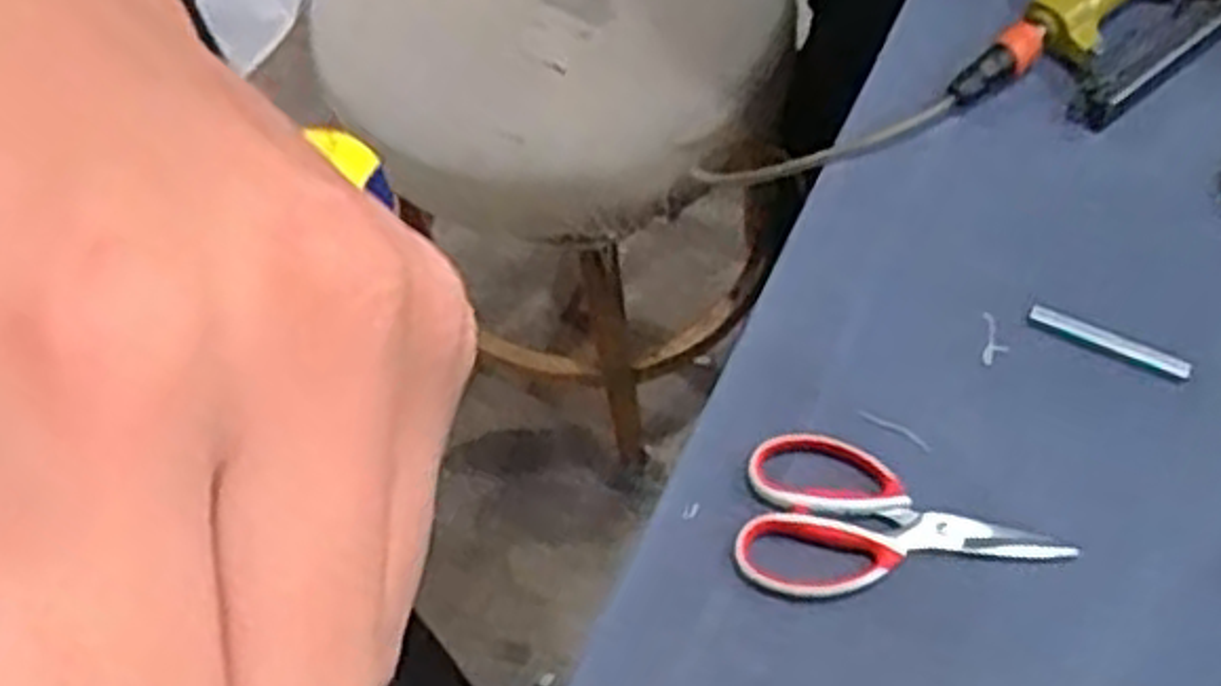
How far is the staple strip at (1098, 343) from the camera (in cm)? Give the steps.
Endpoints: (1026, 313), (1191, 376)
Actual span ≈ 11.1 cm
Apparent span = sqrt((1191 - 1026)^2 + (376 - 313)^2) = 177 px
Focal length ≈ 1220 px
Depth = focal length * actual span / apparent span = 1220 * 11.1 / 177 = 76.5 cm
